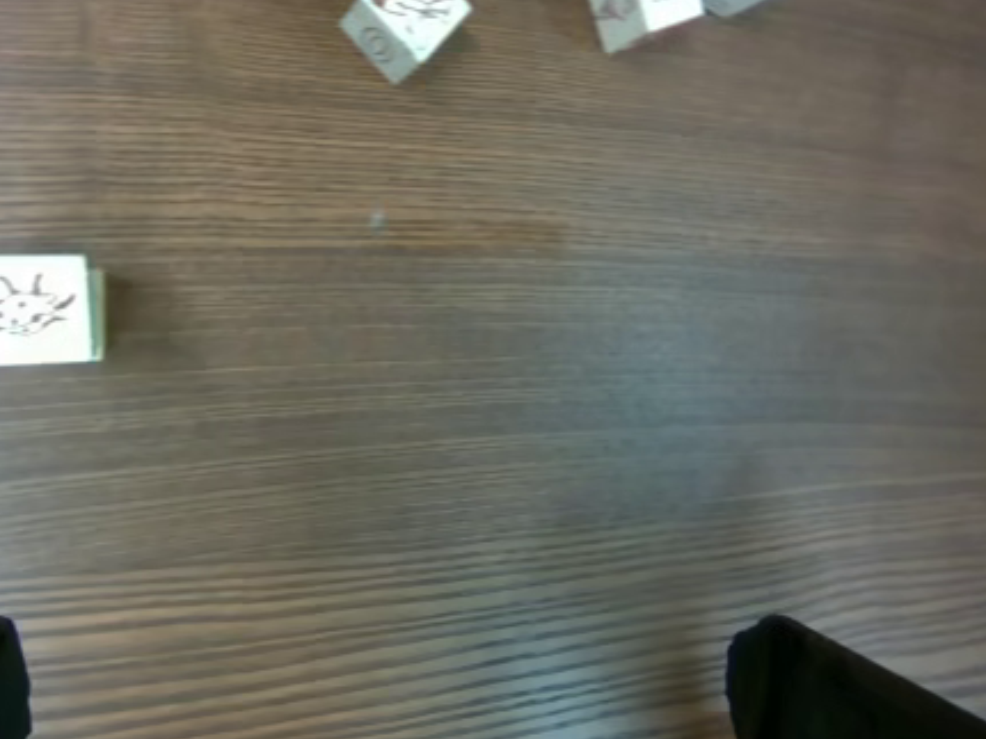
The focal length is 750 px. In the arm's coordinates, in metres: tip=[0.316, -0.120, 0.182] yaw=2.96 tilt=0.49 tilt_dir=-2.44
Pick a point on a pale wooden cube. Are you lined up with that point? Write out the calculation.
Pale wooden cube: pixel (35, 291)
Spot straight below the gripper: (222, 439)
Error right in the image ≈ -0.055 m
Error up in the image ≈ 0.051 m
Image right, in the arm's axes = (cos(yaw), sin(yaw)) = (cos(2.96), sin(2.96)) = (-0.984, 0.181)
Image up, in the arm's axes = (-sin(yaw), cos(yaw)) = (-0.181, -0.984)
Move = error right * image right + error up * image up = -0.055 * (-0.984, 0.181) + 0.051 * (-0.181, -0.984) = (0.045, -0.060) m
Goal = tip + move = (0.316, -0.120) + (0.045, -0.060) = (0.361, -0.180) m
Length of the move = sqrt(0.045^2 + (-0.060)^2) = 0.075 m
Lined up (within 0.02 m)? 0.075 >= 0.02, so no
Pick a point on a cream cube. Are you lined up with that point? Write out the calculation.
Cream cube: pixel (406, 14)
Spot straight below the gripper: (222, 439)
Error right in the image ≈ 0.061 m
Error up in the image ≈ 0.150 m
Image right, in the arm's axes = (cos(yaw), sin(yaw)) = (cos(2.96), sin(2.96)) = (-0.984, 0.181)
Image up, in the arm's axes = (-sin(yaw), cos(yaw)) = (-0.181, -0.984)
Move = error right * image right + error up * image up = 0.061 * (-0.984, 0.181) + 0.150 * (-0.181, -0.984) = (-0.087, -0.137) m
Goal = tip + move = (0.316, -0.120) + (-0.087, -0.137) = (0.229, -0.257) m
Length of the move = sqrt((-0.087)^2 + (-0.137)^2) = 0.162 m
Lined up (within 0.02 m)? 0.162 >= 0.02, so no
